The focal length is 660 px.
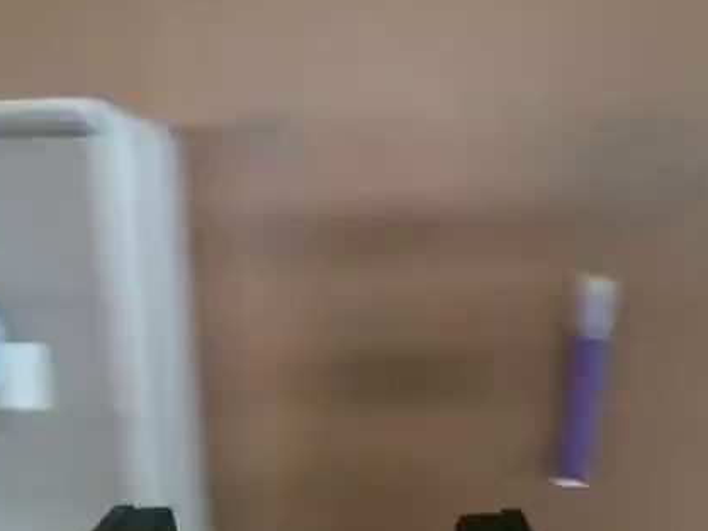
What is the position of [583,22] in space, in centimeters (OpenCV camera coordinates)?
(12.1, -12.8, 35.4)

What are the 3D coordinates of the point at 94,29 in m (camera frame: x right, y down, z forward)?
(-0.143, -0.130, 0.372)

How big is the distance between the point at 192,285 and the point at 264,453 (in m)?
0.116

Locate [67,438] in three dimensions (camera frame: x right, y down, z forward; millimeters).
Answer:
(-187, 113, 421)

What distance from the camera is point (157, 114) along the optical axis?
1.243ft

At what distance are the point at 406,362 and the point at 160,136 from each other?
18.9 cm

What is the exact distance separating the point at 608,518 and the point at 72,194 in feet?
1.269

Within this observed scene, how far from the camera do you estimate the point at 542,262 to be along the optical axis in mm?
379

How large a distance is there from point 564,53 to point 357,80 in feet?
0.367

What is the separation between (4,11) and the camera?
374mm

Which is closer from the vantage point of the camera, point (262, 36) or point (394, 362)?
point (262, 36)

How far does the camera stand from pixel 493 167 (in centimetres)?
37.1

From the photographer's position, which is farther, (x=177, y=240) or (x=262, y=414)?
(x=262, y=414)

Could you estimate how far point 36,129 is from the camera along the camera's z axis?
382 mm

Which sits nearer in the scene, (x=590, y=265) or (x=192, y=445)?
(x=590, y=265)

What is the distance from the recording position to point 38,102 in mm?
281

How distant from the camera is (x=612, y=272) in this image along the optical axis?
0.377 m

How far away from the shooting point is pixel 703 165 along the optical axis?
14.28 inches

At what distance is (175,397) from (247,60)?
192 millimetres

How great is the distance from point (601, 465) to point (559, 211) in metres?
0.163

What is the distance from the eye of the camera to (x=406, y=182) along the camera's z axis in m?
0.376
